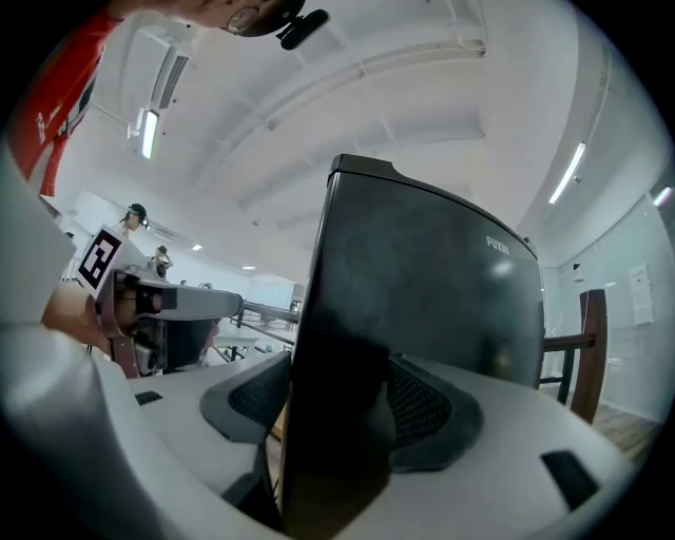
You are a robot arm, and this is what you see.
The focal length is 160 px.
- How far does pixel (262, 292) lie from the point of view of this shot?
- Approx. 7.05 metres
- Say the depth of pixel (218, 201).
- Approx. 3.83 metres
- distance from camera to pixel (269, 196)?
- Approx. 3.61 metres
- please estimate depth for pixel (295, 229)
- Approx. 5.42 metres
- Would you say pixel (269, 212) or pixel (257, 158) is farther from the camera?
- Pixel (269, 212)
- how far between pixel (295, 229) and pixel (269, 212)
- Approx. 1.08 metres
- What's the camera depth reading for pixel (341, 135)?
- Approx. 2.17 metres
